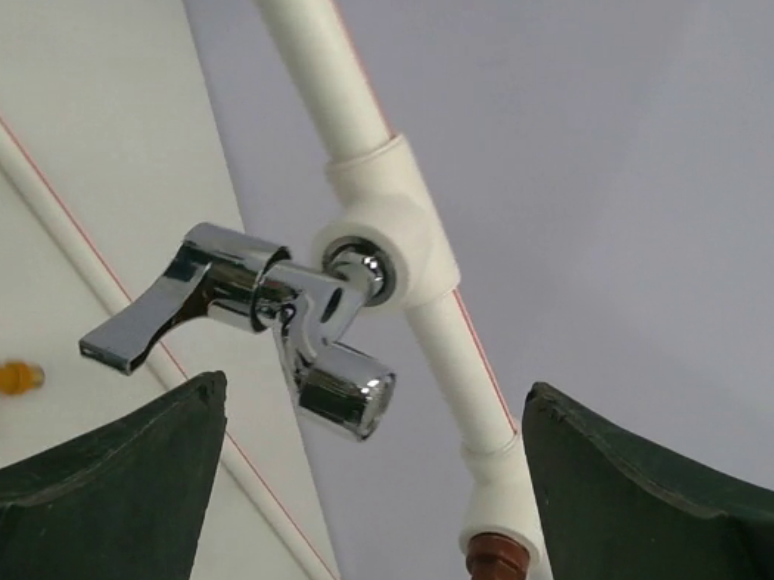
If the picture were reflected across its vertical centre line, is the brown faucet @ (499, 561) then to the left or right of the shiny chrome faucet @ (236, 279)?
Answer: Left
With the gripper at the image centre, which of its sides is less likely to bump the shiny chrome faucet @ (236, 279), right or left?
Answer: Right
If a wipe transition reveals the image starting from the left edge, is the gripper revealed before or after the brown faucet @ (499, 561)?
Answer: Before
